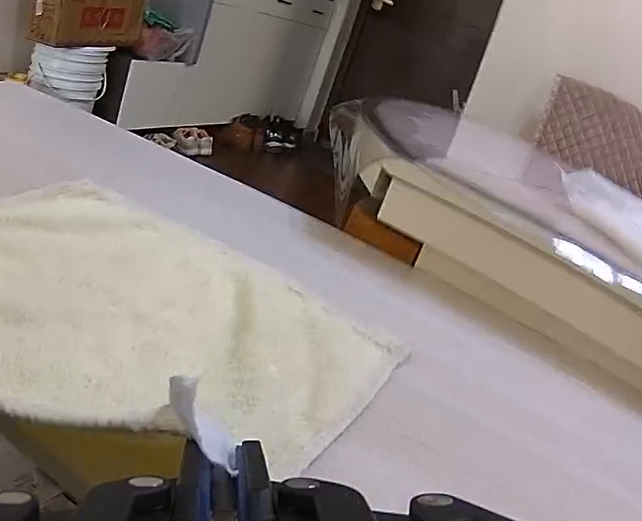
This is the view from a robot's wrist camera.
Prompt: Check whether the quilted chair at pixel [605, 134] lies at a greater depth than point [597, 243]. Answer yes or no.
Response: Yes.

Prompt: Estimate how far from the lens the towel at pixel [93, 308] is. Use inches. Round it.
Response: 12 inches.

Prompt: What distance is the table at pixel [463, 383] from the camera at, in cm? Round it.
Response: 38 centimeters.

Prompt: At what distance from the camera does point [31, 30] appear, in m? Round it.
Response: 1.97 meters.

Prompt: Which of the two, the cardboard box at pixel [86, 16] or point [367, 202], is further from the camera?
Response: The cardboard box at pixel [86, 16].

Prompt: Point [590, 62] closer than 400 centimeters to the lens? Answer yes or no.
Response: Yes.

